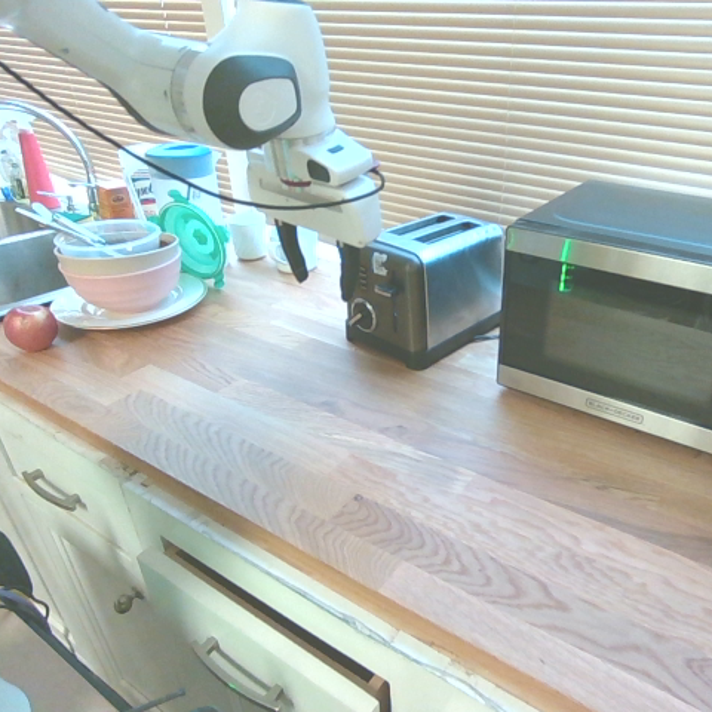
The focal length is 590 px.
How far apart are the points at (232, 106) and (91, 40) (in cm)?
13.4
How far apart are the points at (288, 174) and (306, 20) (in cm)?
15.7
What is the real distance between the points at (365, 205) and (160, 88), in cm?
22.7
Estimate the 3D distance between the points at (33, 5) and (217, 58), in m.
0.150
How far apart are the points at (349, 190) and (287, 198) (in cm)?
11.8
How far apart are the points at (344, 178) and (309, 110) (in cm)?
7.9
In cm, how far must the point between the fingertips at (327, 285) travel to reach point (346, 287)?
5.4
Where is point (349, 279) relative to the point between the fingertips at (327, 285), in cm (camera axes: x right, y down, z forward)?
3.8, -0.2, -5.0
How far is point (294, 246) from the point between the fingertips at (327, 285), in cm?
6.7
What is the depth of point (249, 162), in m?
0.736
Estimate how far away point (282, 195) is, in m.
0.733
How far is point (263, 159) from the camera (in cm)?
72.1
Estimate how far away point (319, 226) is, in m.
0.723
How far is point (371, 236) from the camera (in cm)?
69.5
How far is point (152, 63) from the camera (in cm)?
56.7
